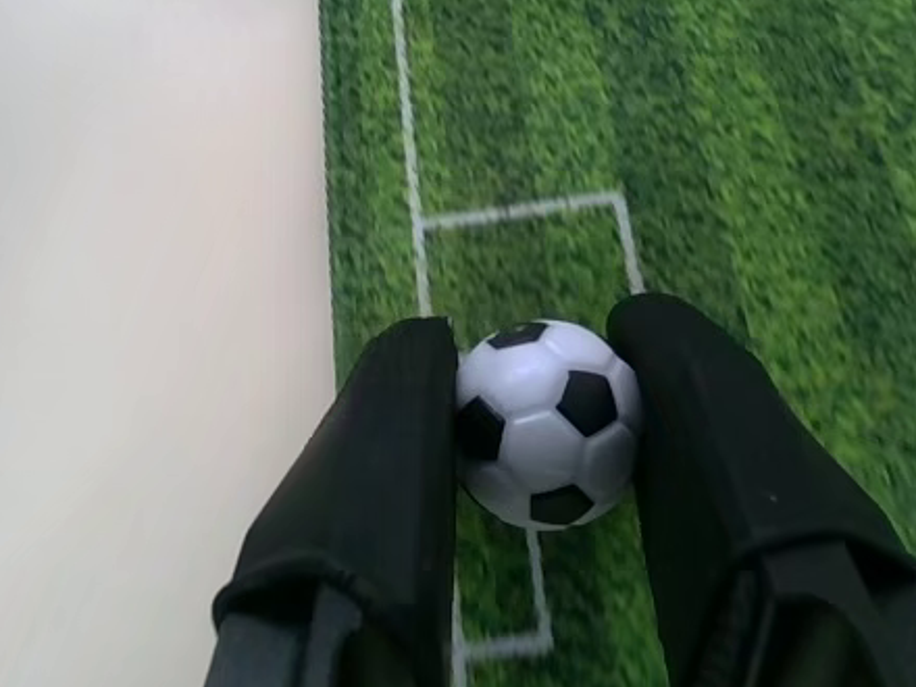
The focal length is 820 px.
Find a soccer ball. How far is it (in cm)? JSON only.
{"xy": [550, 419], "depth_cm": 8.1}
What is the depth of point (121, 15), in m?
0.147
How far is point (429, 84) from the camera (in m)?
0.133
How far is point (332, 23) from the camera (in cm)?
14.0
